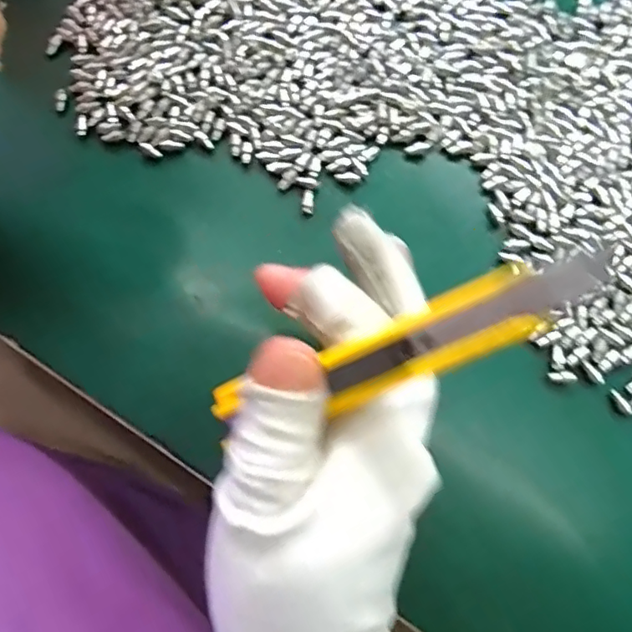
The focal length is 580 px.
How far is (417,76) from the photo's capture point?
0.259m

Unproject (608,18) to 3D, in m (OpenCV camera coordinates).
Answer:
(0.134, -0.137, 0.265)

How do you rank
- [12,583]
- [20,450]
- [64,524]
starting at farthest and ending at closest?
1. [20,450]
2. [64,524]
3. [12,583]

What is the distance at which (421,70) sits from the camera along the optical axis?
0.851 ft

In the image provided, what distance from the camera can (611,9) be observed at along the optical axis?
0.266 meters

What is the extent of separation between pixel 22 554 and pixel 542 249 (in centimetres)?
23.9

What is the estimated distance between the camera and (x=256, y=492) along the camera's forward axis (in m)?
0.152

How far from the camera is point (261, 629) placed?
0.514 feet

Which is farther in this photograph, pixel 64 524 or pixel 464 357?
pixel 64 524

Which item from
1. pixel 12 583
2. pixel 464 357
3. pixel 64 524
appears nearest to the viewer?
pixel 464 357

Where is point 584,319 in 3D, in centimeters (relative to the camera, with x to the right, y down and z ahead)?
(11.0, 0.2, 23.6)

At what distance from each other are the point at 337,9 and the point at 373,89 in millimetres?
47

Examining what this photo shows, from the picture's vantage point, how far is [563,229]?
0.245 m

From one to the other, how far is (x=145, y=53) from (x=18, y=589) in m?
0.227

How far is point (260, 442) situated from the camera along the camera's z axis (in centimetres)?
15.3

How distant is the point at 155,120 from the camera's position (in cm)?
25.6

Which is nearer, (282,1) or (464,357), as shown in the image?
(464,357)

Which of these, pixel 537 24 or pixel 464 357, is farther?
pixel 537 24

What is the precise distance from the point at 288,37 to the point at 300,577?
227 mm

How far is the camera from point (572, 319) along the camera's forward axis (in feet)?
0.773

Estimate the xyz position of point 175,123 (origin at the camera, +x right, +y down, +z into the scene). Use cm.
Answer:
(-6.2, -8.6, 25.6)

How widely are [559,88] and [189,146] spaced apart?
0.550 feet

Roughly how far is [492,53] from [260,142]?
0.371ft
